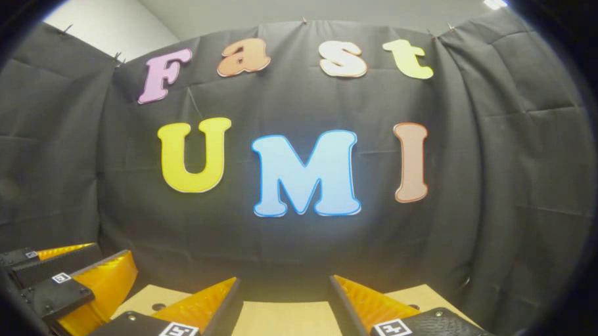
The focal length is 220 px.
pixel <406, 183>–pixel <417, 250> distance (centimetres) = 29
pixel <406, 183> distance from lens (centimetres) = 67
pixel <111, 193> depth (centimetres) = 69
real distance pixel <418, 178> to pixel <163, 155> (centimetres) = 94
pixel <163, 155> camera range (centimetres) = 71
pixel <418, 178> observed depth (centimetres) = 67
